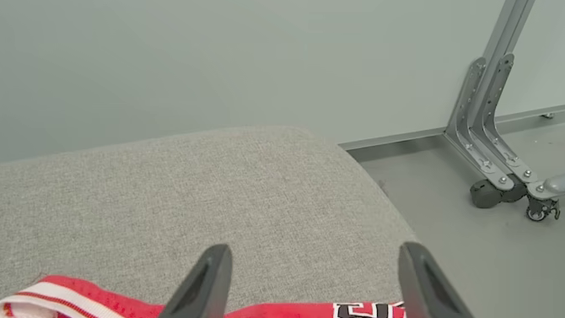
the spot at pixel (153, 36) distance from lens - 590 millimeters
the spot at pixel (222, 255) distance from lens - 98 millimeters
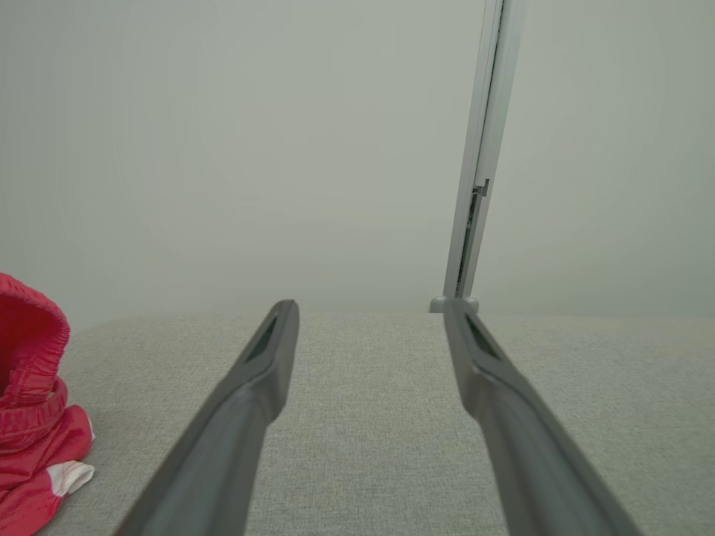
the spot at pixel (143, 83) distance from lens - 638 millimeters
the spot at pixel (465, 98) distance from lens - 661 millimeters
